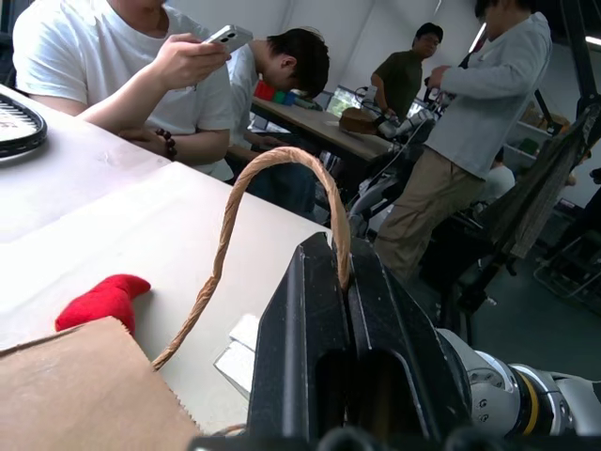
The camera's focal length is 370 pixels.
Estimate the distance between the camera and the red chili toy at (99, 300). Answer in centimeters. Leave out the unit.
26
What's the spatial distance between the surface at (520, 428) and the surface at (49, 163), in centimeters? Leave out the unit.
56
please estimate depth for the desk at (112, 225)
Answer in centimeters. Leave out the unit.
40
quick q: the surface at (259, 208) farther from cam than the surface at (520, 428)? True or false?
True
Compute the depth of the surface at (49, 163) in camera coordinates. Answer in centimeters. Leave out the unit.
46
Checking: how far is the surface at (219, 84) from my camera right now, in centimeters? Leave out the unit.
95
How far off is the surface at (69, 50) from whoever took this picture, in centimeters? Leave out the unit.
71
